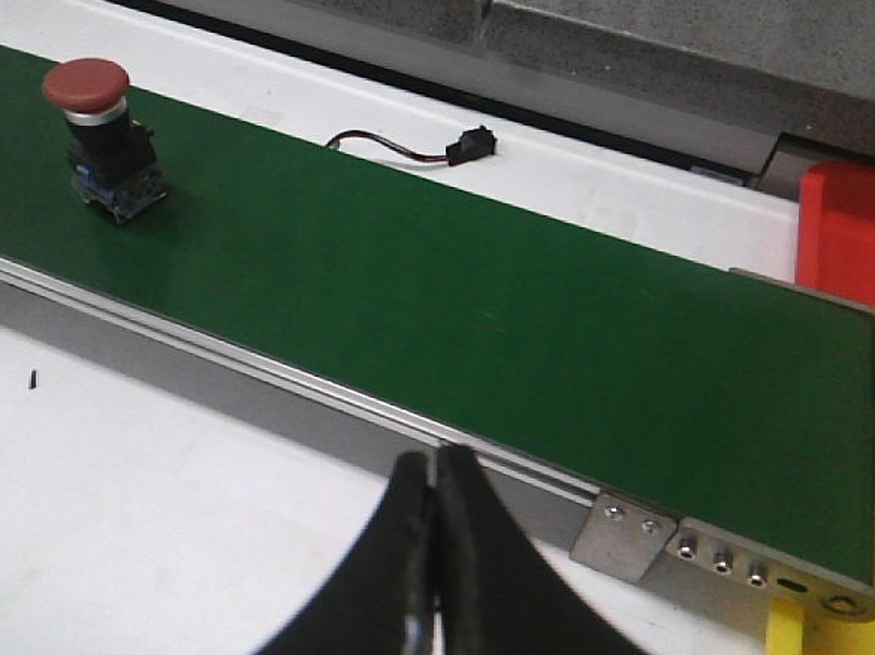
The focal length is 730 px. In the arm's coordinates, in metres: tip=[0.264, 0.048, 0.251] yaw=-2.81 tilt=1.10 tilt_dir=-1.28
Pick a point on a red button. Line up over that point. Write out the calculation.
Red button: pixel (83, 84)
Where the gripper would land: below the image
Error right in the image ≈ -0.153 m
Error up in the image ≈ 0.244 m
Image right, in the arm's axes = (cos(yaw), sin(yaw)) = (cos(-2.81), sin(-2.81)) = (-0.946, -0.326)
Image up, in the arm's axes = (-sin(yaw), cos(yaw)) = (0.326, -0.946)
Move = error right · image right + error up · image up = -0.153 · (-0.946, -0.326) + 0.244 · (0.326, -0.946) = (0.224, -0.181) m
New position = tip + move = (0.264, 0.048) + (0.224, -0.181) = (0.488, -0.133) m
Distance to move = √(0.224² + (-0.181)²) = 0.288 m
Already lined up (within 0.02 m)? 0.288 ≥ 0.02, so no
